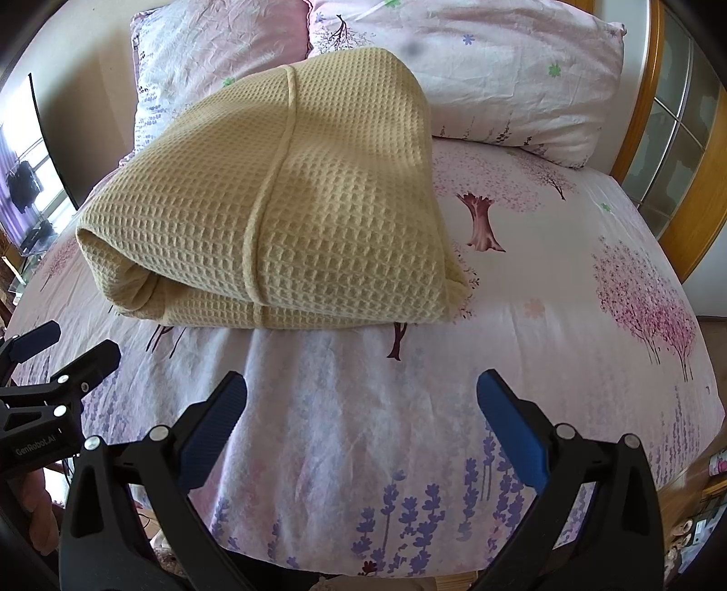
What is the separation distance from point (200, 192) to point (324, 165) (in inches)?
2.57

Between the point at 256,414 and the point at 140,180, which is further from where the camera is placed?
the point at 256,414

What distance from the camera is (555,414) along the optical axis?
0.494ft

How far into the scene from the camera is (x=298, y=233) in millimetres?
113

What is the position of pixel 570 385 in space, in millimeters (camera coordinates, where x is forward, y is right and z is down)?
(162, 156, 66)

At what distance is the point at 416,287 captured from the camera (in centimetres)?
12.0

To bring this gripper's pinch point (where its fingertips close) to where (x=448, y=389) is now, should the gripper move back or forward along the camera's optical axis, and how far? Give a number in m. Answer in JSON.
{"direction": "forward", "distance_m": 0.037}

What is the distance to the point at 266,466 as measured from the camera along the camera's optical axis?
135mm

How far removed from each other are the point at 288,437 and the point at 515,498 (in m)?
0.15

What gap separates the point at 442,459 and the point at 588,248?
292 millimetres

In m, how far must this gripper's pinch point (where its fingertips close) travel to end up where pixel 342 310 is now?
0.03

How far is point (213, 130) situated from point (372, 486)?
0.778ft

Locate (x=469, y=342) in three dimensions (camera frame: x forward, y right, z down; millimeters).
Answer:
(186, 74, 32)

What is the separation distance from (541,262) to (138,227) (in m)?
0.32

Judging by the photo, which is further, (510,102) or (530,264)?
(510,102)

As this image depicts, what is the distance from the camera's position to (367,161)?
148mm

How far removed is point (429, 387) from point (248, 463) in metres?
0.12

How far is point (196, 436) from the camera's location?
0.223ft

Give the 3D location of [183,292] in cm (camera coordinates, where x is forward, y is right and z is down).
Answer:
(15.7, -11.9, -0.3)

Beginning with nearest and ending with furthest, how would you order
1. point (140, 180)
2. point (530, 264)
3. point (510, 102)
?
point (140, 180)
point (530, 264)
point (510, 102)

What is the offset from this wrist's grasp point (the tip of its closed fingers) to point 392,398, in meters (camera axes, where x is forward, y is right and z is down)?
(0.034, 0.016, 0.025)

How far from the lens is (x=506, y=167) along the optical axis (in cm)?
34.6

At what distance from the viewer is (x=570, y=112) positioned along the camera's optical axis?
0.28 meters

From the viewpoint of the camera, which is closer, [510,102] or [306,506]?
[306,506]

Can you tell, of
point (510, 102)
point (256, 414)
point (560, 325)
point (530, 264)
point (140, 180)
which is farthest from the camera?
point (510, 102)

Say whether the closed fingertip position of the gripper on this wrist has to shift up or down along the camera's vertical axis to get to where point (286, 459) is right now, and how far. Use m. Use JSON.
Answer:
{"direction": "down", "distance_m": 0.057}

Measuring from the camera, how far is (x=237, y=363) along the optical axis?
17.4 centimetres
